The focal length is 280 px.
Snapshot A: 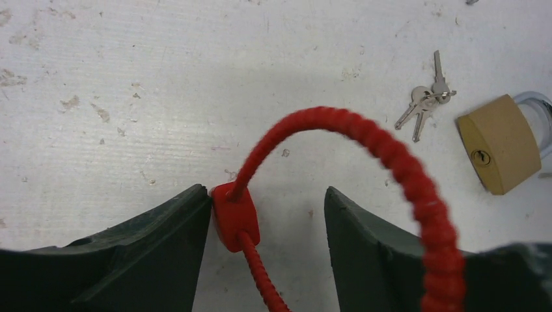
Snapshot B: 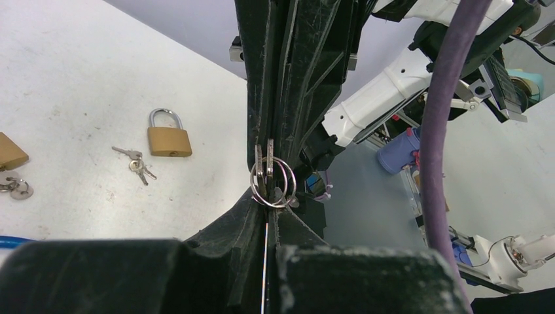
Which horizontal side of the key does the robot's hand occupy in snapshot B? Right.
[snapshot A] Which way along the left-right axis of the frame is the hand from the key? Left.
